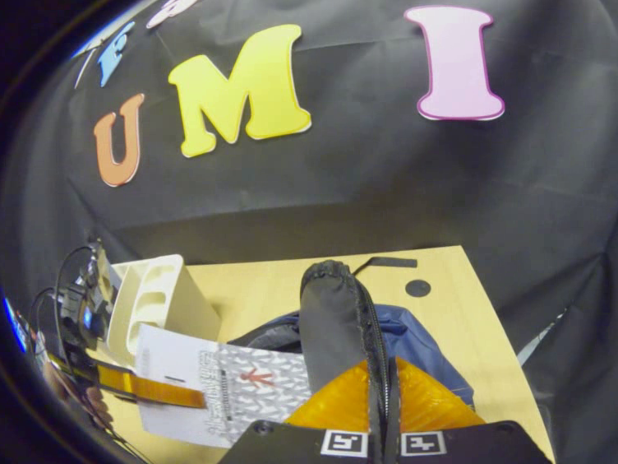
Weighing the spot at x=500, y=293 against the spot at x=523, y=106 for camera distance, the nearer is the spot at x=523, y=106.
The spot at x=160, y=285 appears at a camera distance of 48.7 centimetres.
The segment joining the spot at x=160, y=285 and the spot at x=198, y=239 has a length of 31.1 centimetres.
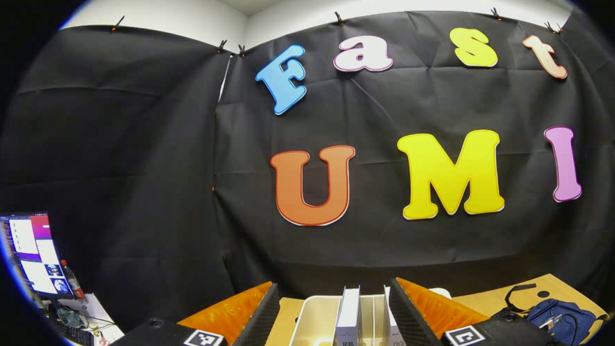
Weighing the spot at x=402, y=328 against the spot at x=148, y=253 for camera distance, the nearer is the spot at x=402, y=328.
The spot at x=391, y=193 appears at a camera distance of 60.1 centimetres.
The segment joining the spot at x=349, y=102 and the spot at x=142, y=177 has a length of 71.7 centimetres.
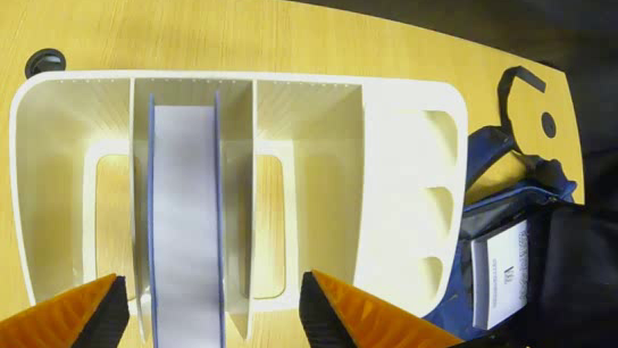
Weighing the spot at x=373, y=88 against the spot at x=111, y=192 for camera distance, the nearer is the spot at x=373, y=88.
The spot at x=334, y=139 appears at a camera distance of 29.4 centimetres.
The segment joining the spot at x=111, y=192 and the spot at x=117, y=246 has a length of 6.2 centimetres.
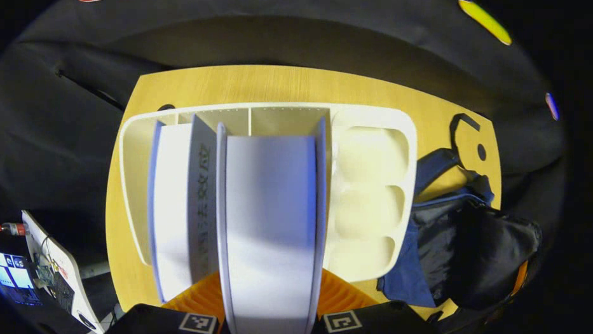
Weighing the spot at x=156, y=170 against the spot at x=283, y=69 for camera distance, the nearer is the spot at x=156, y=170.
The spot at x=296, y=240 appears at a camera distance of 7.7 centimetres.
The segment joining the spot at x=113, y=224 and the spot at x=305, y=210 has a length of 45.1 centimetres.
